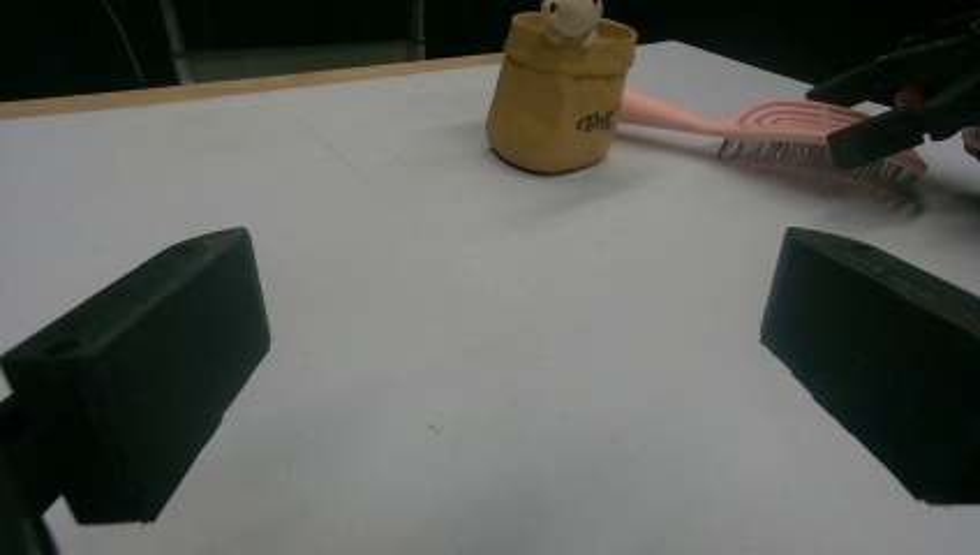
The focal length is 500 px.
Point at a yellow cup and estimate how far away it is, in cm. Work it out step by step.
Pixel: (553, 119)
Edges: (539, 172), (572, 40)
Size in pixels = √((572 − 539)² + (172 − 40)²) = 136 px
True size ≈ 7.4 cm
Distance = focal length × true size ÷ size in pixels = 500 × 7.4 ÷ 136 = 27.2 cm
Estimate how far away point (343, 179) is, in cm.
28.0
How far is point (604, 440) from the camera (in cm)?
15.9
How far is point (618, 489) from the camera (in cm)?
14.6
